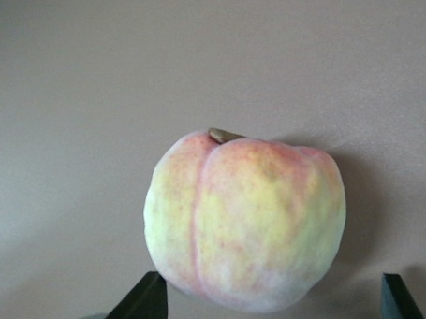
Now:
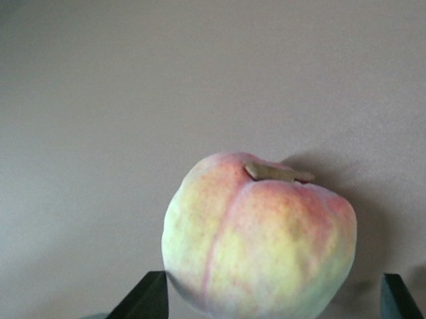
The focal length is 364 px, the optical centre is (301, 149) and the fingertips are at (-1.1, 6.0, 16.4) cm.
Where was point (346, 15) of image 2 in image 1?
out of view
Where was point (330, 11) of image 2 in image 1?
out of view
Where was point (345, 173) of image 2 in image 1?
[336, 145]
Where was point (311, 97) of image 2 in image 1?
[301, 68]
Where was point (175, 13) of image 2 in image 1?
out of view
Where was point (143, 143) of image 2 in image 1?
[127, 120]
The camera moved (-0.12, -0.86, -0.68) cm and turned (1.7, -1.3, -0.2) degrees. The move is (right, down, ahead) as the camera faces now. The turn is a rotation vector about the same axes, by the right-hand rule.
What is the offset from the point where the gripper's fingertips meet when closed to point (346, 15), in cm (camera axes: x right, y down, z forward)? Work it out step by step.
In image 1: out of view, so can't triangulate
Depth ≈ 19.0 cm
Right of the camera = (x − centre x) × depth ÷ focal length = (346 − 301) × 19.0 ÷ 364 = 2.3 cm
Down from the camera = (y − centre y) × depth ÷ focal length = (15 − 149) × 19.0 ÷ 364 = -7.0 cm
From the fingertips = (right, down, depth) − fingertips = (2.3, -7.0, 19.0) − (-1.1, 6.0, 16.4) = (3.4, -13.0, 2.6) cm
Would the fingertips close on that exact spot? no
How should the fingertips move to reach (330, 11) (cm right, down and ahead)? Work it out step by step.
In image 1: out of view, so can't triangulate
Depth ≈ 19.4 cm
Right of the camera = (x − centre x) × depth ÷ focal length = (330 − 301) × 19.4 ÷ 364 = 1.5 cm
Down from the camera = (y − centre y) × depth ÷ focal length = (11 − 149) × 19.4 ÷ 364 = -7.4 cm
From the fingertips = (right, down, depth) − fingertips = (1.5, -7.4, 19.4) − (-1.1, 6.0, 16.4) = (2.6, -13.4, 3.0) cm
Would the fingertips close on that exact spot? no
